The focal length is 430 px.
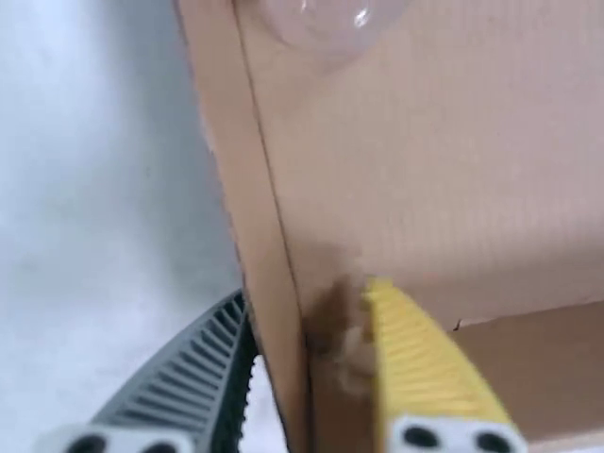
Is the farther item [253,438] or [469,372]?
[253,438]

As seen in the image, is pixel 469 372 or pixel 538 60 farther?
pixel 538 60

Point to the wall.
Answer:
[273,283]

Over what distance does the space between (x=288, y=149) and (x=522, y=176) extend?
2.95 inches

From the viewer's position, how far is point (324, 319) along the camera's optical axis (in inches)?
5.60

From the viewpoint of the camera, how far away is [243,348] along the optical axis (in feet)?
0.34

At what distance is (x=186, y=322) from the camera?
0.467 feet

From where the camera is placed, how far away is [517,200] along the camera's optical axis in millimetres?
138

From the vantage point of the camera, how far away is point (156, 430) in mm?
73

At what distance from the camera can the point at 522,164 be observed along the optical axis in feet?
0.44

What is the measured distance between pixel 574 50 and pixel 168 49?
0.12 meters

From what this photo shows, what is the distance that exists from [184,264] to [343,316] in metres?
0.06

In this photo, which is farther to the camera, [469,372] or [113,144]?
[113,144]

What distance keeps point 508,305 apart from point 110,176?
13.8 centimetres

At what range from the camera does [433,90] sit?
0.13 meters

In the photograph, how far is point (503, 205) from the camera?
5.46 inches

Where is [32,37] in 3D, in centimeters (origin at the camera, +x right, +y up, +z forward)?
(-8.1, 5.7, 12.7)

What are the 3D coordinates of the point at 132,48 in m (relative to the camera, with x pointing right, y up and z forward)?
(-0.051, 0.053, 0.127)
